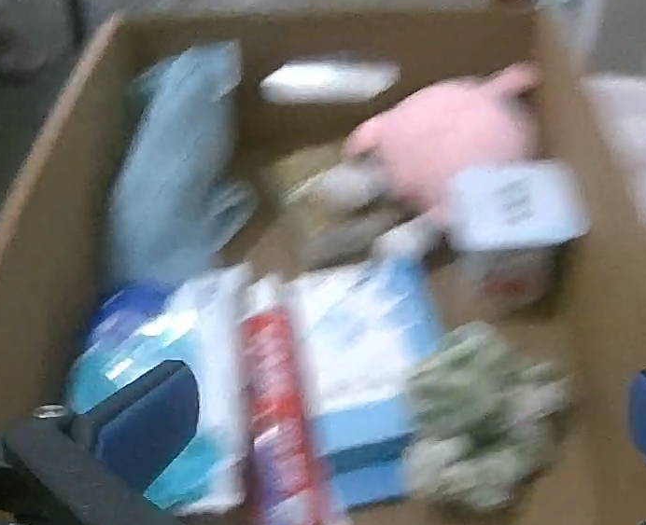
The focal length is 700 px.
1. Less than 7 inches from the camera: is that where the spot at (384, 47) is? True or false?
false
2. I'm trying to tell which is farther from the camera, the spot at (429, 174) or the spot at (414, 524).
the spot at (429, 174)
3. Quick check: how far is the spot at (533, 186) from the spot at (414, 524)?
7.2 inches
